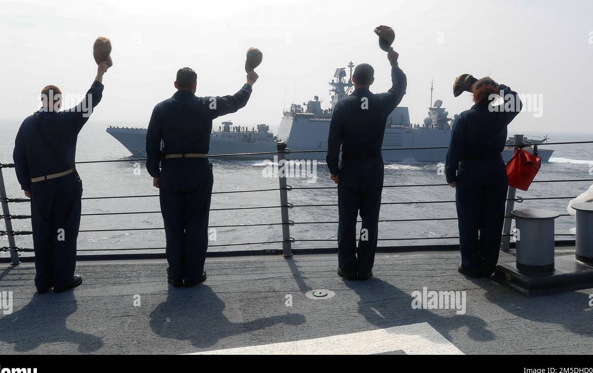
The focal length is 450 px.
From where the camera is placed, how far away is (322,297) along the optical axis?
3.11 metres

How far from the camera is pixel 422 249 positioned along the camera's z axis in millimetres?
4312

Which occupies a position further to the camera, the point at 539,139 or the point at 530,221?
the point at 539,139

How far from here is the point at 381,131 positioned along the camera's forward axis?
11.2 feet

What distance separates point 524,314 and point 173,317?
216cm

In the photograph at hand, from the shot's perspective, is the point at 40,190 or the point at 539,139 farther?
the point at 539,139

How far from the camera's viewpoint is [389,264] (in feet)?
12.8

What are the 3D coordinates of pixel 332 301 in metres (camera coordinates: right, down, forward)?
(0.24, 0.78, 3.05)

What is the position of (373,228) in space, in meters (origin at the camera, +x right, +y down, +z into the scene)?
(0.58, 0.32, 3.42)

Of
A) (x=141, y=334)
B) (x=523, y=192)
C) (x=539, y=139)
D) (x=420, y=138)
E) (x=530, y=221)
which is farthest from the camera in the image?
(x=539, y=139)

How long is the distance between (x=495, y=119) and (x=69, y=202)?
10.4 feet

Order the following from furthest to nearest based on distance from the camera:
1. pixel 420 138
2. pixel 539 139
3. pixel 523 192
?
pixel 539 139 → pixel 420 138 → pixel 523 192

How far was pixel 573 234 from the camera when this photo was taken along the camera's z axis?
4.33m

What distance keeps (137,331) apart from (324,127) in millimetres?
45171

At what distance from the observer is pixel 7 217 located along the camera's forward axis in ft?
12.8

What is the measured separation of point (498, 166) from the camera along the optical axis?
11.0ft

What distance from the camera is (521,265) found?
10.6ft

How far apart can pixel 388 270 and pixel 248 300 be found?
49.8 inches

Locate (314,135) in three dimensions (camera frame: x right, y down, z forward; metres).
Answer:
(1.88, -5.39, 47.34)

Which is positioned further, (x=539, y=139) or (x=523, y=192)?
(x=539, y=139)

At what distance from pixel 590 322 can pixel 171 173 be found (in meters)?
2.81

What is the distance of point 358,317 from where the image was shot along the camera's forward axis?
2761mm

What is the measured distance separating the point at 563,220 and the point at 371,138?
25.0 meters
